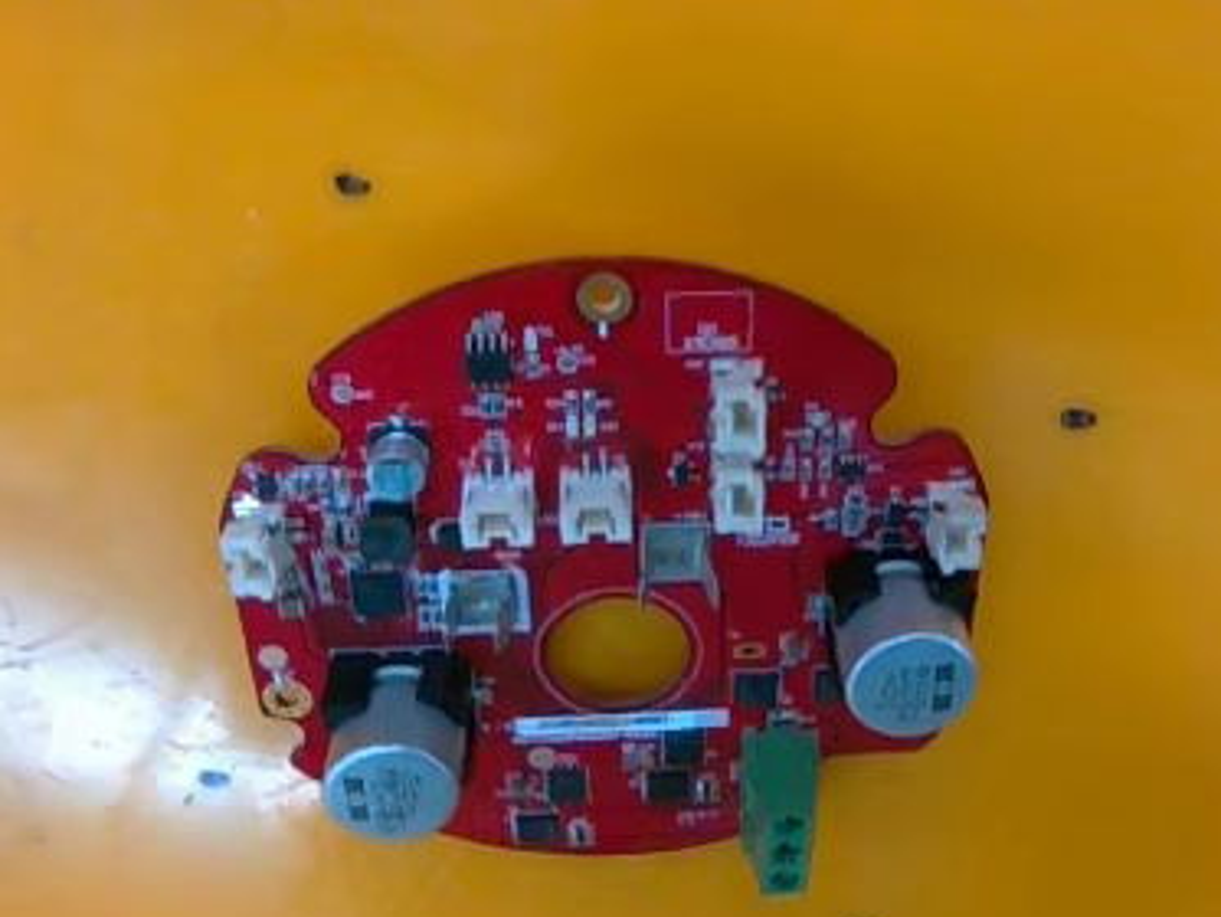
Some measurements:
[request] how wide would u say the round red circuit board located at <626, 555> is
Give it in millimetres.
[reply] 88mm, roughly.
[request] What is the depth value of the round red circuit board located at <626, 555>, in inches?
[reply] That's 6.1in.
